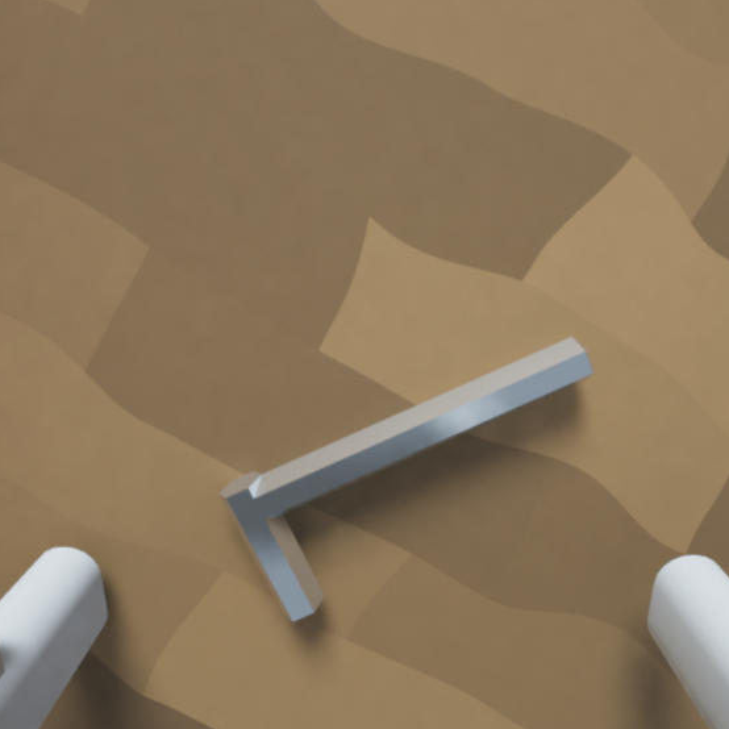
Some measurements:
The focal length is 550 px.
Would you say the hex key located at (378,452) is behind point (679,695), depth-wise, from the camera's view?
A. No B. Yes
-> A
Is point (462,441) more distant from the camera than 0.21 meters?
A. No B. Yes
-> A
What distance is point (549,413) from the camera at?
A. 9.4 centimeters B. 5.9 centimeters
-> A
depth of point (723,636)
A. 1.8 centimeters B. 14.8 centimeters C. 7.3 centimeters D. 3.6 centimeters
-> C
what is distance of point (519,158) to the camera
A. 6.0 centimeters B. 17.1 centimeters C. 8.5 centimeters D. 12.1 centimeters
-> C
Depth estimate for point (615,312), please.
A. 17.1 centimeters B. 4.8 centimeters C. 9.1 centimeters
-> C
